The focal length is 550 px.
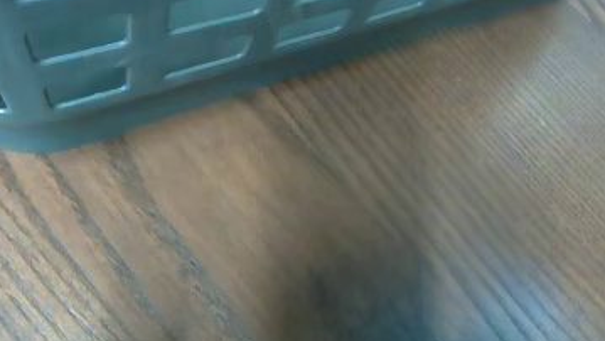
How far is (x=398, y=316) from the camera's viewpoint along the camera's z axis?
0.646ft

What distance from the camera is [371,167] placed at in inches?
8.76

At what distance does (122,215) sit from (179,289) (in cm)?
3.3

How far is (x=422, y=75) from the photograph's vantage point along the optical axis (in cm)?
25.1

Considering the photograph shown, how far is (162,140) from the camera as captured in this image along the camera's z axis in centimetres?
20.6

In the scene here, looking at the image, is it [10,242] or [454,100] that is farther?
[454,100]

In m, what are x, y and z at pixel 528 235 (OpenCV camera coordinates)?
(0.095, 0.027, 0.227)

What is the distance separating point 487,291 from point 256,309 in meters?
0.09

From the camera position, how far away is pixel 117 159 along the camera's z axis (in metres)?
0.20

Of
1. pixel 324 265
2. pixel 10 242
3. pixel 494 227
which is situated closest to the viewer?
pixel 10 242

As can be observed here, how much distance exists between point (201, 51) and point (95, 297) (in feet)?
0.28

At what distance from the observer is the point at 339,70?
9.48 inches

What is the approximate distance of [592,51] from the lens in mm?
287

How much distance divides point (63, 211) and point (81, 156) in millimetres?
22

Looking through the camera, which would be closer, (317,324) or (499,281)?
(317,324)

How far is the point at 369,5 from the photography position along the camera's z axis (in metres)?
0.19

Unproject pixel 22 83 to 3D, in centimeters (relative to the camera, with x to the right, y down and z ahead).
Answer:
(-6.9, -2.1, 13.9)

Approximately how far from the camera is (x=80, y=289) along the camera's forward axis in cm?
17.6

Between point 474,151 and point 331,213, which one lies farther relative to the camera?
point 474,151

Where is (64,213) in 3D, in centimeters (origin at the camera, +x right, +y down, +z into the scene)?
(-8.0, 1.5, 18.5)

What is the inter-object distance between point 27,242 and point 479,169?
0.581 ft

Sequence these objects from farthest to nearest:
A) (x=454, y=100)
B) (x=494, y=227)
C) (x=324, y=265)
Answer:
(x=454, y=100), (x=494, y=227), (x=324, y=265)

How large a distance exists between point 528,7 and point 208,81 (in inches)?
7.27
